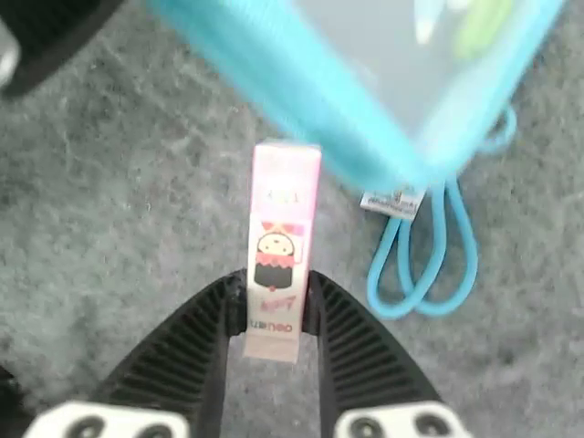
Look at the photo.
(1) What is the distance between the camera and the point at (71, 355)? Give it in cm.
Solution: about 21.9 cm
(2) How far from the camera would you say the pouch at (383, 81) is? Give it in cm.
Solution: about 18.8 cm
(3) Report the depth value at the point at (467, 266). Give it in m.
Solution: about 0.220 m
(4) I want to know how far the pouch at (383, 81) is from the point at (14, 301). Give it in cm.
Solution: about 21.4 cm
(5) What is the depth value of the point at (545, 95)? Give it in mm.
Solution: about 203 mm
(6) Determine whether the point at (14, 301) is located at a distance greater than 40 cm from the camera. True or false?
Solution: false
